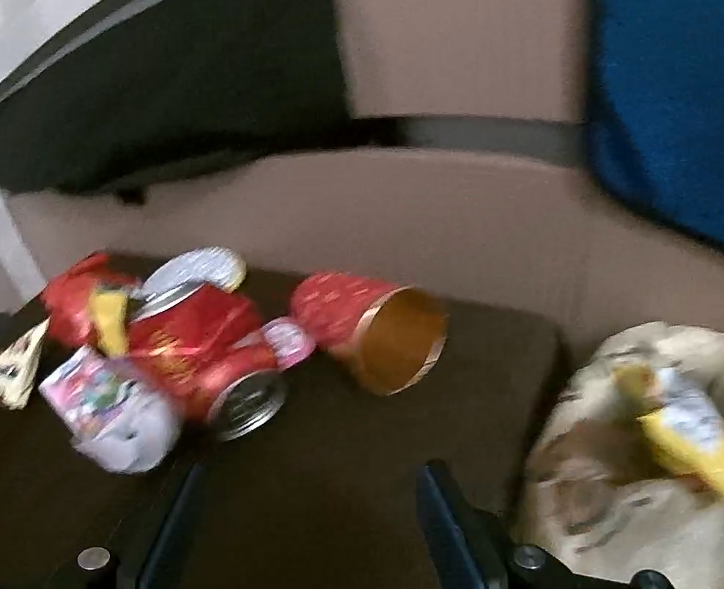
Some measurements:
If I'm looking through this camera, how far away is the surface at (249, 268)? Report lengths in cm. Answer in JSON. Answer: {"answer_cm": 43}
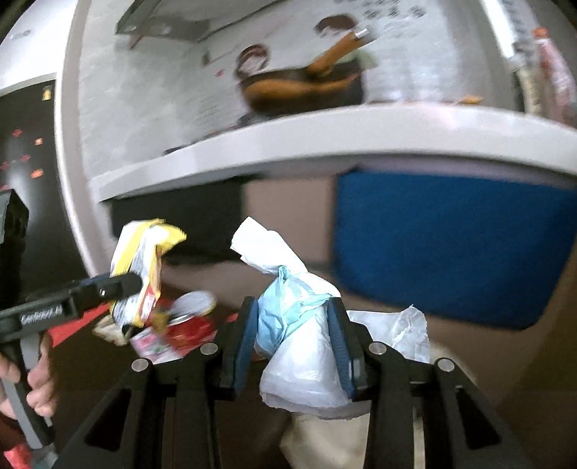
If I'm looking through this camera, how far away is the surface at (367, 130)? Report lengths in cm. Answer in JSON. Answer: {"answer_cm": 23}
